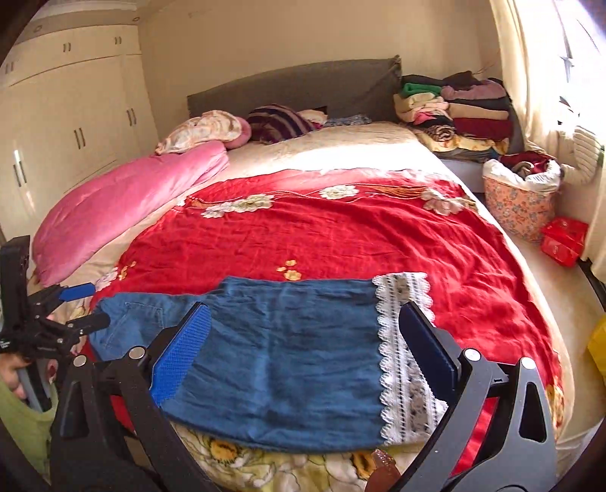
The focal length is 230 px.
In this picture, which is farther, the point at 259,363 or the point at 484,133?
the point at 484,133

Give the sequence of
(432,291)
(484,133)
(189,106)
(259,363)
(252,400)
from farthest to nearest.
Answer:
(189,106) > (484,133) > (432,291) > (259,363) > (252,400)

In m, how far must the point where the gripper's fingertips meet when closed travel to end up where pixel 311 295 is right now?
0.169

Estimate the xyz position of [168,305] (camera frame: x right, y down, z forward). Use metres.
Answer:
(-0.208, 0.099, 0.307)

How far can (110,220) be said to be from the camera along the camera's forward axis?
2.051ft

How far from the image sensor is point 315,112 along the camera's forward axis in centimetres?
174.8

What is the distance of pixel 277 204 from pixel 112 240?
2.084ft

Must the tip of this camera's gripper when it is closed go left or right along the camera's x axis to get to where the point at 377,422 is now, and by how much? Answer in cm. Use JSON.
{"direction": "right", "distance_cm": 6.7}

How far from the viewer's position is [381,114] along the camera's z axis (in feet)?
5.632

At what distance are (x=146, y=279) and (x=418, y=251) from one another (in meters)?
0.518

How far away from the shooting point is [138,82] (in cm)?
183.3

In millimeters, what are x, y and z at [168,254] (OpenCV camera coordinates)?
(-296, 29, 453)

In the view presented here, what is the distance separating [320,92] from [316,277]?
6.349 feet

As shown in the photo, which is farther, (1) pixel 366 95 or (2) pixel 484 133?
(1) pixel 366 95

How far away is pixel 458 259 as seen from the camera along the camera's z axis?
0.306 meters

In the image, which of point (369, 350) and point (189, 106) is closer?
point (369, 350)

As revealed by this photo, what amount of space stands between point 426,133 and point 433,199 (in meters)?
1.189

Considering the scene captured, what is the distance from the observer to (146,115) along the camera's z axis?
7.015 ft

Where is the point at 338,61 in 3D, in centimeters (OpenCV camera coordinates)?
(30.3, -156.1, 156.1)

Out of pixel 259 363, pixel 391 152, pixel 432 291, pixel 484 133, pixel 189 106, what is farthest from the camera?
pixel 189 106

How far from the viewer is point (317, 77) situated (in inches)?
65.41

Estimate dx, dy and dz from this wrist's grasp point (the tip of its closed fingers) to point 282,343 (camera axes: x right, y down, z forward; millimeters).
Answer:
(-25, 83, 125)

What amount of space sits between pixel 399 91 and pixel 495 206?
4.077 feet

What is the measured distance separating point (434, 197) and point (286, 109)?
147.2 cm

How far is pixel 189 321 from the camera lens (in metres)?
0.088

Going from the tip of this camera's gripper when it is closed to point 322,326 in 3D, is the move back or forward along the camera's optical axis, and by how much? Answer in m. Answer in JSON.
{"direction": "forward", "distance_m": 0.132}

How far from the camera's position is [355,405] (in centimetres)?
17.8
